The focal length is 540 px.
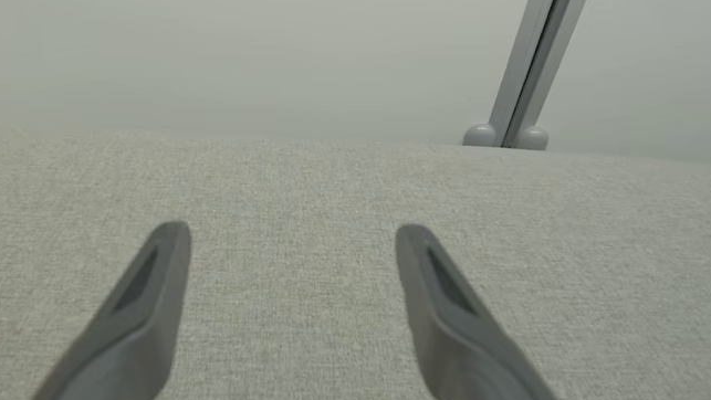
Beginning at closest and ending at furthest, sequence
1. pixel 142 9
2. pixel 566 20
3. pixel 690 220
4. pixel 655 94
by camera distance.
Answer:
pixel 690 220
pixel 142 9
pixel 566 20
pixel 655 94

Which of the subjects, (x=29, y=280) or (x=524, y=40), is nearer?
(x=29, y=280)

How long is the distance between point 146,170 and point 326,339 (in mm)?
171

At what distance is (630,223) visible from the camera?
34.1cm

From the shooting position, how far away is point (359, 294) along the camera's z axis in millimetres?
257

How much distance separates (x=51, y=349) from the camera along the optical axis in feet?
0.69

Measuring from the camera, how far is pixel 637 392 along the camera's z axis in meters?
0.23

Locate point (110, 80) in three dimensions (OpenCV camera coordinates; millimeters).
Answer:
(-295, -144, 634)

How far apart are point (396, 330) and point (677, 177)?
28.1 cm

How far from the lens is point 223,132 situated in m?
0.69

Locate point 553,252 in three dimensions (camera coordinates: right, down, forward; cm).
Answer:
(10.6, 2.9, 30.3)

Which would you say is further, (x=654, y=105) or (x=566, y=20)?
(x=654, y=105)

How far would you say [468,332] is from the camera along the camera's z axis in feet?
0.26

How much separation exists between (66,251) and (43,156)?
0.11 m

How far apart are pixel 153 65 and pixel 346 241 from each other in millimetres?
451

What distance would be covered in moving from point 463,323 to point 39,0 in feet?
2.15

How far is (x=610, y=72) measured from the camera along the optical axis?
68.8 centimetres

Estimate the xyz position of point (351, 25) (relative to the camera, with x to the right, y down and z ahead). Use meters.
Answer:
(-0.006, -0.199, 0.625)

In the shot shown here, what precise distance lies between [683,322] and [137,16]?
579 millimetres

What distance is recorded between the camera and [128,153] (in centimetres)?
34.9

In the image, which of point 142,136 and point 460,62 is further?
point 460,62

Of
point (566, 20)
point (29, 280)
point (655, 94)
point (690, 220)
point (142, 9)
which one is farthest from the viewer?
point (655, 94)

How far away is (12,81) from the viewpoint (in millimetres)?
622
